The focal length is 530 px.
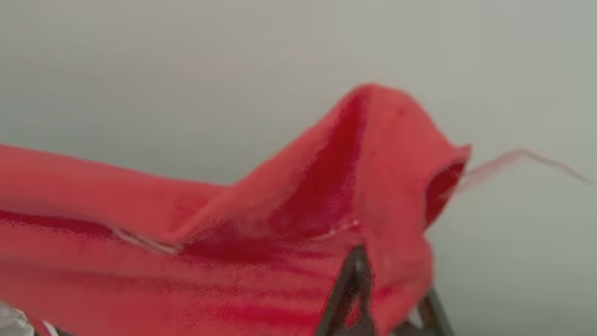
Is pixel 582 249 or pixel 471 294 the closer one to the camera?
pixel 582 249

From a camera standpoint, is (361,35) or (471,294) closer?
(361,35)

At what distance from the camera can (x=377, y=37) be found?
237 mm

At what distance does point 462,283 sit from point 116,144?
23.5 cm

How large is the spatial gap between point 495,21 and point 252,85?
4.93 inches

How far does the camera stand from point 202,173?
0.33 m

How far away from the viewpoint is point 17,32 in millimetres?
317

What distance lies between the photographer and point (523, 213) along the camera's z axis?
0.871 feet

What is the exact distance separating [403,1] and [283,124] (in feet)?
0.31

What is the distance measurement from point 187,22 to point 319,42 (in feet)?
0.22

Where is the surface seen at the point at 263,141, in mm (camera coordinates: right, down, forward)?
(-19, -15, 301)

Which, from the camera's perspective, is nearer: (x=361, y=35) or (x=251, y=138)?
(x=361, y=35)

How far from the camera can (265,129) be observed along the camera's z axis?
295mm

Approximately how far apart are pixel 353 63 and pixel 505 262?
14.8cm

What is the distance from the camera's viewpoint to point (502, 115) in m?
0.24

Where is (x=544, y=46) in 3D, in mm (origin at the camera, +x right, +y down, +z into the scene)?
(102, -51, 211)

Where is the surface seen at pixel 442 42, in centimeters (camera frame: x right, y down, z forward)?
(6.3, -5.5, 22.7)

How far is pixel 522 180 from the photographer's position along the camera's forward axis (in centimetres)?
25.4

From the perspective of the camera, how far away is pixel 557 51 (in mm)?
210

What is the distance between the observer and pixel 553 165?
242 millimetres

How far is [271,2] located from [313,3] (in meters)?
0.02
